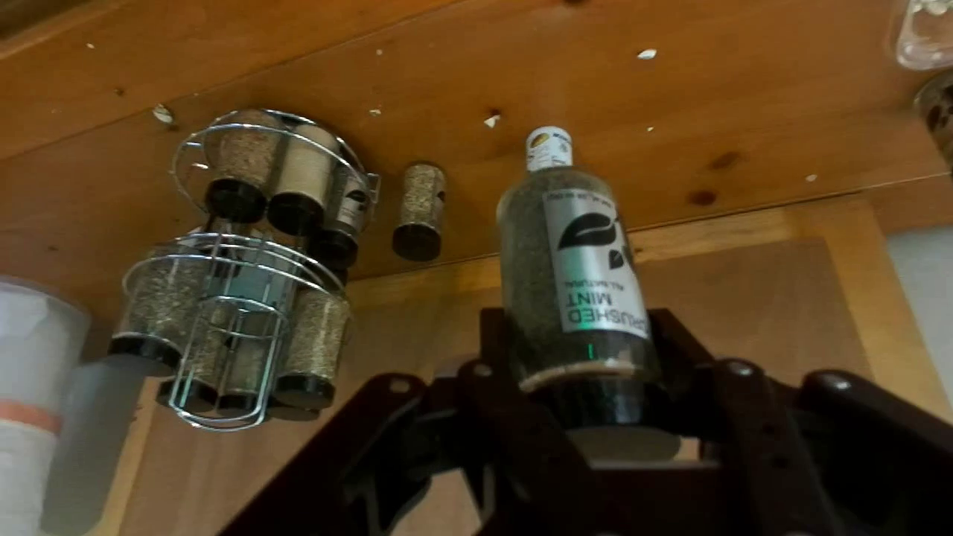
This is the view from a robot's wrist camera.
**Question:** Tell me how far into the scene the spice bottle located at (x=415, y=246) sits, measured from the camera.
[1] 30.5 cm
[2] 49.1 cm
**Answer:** [2] 49.1 cm

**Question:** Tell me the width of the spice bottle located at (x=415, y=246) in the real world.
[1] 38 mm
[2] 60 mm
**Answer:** [1] 38 mm

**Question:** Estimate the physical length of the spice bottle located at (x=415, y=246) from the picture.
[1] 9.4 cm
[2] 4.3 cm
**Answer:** [1] 9.4 cm

